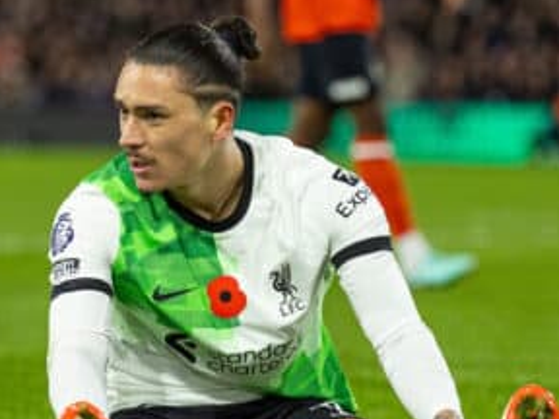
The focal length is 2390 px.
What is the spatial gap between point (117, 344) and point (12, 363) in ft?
12.7

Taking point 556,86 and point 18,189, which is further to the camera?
point 556,86

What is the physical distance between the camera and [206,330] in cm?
599

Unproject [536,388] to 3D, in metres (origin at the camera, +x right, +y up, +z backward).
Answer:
(0.55, -0.38, -5.11)

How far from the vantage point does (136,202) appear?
600 centimetres

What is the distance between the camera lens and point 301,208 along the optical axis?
6017 mm

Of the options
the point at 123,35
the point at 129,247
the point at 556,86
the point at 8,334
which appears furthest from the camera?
the point at 123,35

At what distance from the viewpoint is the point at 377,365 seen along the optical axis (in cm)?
1005

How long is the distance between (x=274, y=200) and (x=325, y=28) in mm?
7837

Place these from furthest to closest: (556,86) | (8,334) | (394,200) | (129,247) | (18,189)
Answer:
(556,86)
(18,189)
(394,200)
(8,334)
(129,247)

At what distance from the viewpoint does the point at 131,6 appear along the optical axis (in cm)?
4177

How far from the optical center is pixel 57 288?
18.9 feet

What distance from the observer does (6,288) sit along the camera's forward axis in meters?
13.8

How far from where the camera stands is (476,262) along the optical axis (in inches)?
607

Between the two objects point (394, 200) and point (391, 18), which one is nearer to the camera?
point (394, 200)

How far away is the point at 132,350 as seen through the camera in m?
6.23

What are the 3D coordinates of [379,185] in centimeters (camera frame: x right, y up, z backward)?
(56, 14, -1332)

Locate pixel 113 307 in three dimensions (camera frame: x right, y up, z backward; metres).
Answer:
(-0.43, -0.25, -6.15)

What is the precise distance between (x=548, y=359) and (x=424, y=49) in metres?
26.6

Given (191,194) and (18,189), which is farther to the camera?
(18,189)

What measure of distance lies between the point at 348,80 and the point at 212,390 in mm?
7493

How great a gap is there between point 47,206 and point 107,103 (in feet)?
53.1

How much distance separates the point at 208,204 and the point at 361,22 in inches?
311
